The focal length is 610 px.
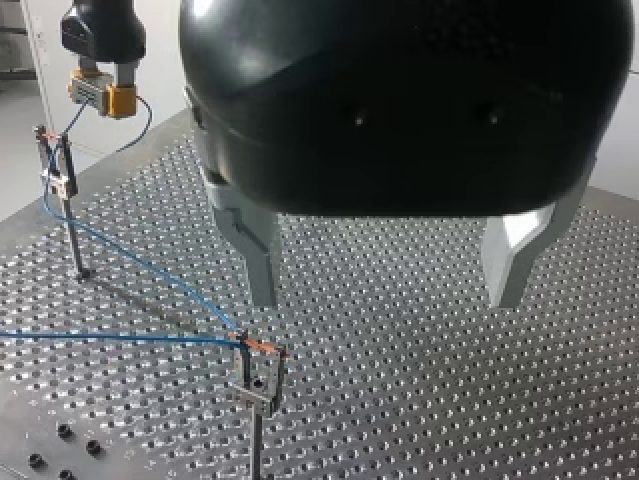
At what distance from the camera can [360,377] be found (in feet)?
1.877

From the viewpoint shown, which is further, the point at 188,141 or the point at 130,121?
the point at 130,121

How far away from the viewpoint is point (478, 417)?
54.9 cm

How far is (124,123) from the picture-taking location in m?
1.898

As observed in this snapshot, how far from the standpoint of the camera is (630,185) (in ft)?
4.034

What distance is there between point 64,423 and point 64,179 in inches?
8.44

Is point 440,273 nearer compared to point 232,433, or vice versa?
point 232,433

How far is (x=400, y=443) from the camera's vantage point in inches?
20.46

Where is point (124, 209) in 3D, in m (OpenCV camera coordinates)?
(-0.235, -0.037, 0.744)

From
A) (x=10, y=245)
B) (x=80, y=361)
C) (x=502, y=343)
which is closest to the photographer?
(x=80, y=361)

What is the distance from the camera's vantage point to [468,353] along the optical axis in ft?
1.995

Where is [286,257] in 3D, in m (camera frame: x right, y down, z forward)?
(-0.038, 0.020, 0.702)

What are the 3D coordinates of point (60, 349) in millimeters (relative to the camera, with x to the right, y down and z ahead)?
(-239, 101, 569)

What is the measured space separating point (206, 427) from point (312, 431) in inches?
3.56

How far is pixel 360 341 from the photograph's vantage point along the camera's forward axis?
0.609 meters

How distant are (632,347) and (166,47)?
140.8cm

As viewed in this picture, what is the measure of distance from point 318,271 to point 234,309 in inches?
4.37

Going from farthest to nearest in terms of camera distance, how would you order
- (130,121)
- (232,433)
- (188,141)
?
(130,121) → (188,141) → (232,433)

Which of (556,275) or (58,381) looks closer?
(58,381)

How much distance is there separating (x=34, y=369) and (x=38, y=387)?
0.072 ft

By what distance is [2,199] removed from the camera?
1.848 meters

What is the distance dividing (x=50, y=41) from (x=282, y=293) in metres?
1.559

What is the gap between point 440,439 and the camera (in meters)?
0.526
